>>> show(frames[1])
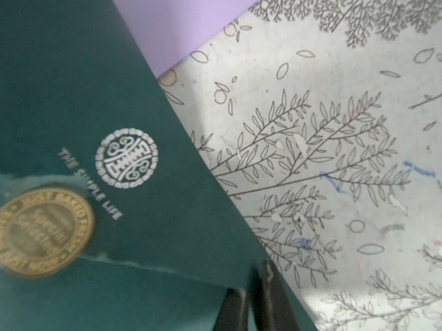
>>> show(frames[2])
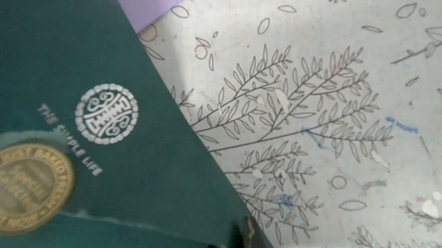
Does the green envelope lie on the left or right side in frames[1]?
Left.
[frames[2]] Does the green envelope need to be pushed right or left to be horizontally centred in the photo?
Right.
